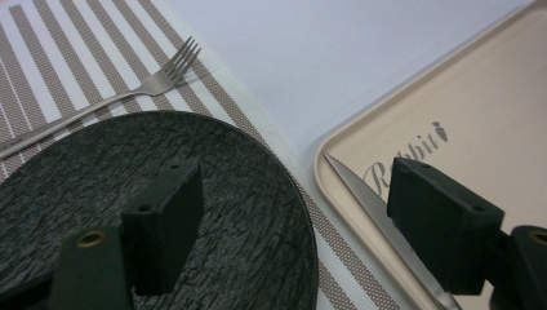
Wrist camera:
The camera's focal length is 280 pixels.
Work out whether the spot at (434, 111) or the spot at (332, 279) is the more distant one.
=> the spot at (434, 111)
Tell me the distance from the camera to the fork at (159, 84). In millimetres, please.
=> about 249 millimeters
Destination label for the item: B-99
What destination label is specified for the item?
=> The specified destination label is B-99.
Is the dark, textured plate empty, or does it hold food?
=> Empty of food
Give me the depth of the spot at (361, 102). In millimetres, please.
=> about 256 millimeters
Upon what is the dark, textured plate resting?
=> The dark, textured plate is resting on a striped placemat.
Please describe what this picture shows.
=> The picture shows a fork and a dark, textured plate on a striped placemat, beside a beige tray holding a knife, with black gripper parts in the foreground.
